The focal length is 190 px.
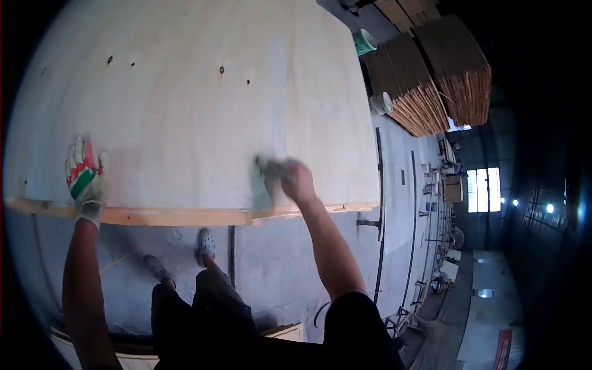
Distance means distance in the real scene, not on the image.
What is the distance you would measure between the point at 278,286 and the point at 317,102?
5.057 ft

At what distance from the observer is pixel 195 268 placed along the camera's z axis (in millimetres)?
1142

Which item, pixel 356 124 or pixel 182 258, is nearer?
pixel 356 124

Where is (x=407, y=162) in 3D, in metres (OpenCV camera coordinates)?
(2.458, -0.483, 3.475)

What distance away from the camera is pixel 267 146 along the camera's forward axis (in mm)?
536

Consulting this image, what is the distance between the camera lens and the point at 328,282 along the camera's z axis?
1.276ft

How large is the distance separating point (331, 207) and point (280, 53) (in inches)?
23.89

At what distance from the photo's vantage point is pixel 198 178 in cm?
41.9

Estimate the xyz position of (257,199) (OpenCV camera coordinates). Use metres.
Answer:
(-0.095, 0.040, 0.509)

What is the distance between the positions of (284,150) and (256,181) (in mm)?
136

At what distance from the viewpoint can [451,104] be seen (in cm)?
208.9

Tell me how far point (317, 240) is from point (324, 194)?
0.254 metres

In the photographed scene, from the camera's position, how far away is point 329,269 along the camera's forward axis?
380mm

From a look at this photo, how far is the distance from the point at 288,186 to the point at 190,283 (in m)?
1.162

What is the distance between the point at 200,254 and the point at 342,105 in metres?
1.274

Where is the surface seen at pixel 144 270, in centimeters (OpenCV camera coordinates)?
(-95.4, 54.9, 84.8)

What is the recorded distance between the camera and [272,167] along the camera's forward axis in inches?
19.93

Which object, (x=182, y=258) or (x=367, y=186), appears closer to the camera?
(x=367, y=186)

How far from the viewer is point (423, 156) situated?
166.52 inches

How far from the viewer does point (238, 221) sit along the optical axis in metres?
0.473
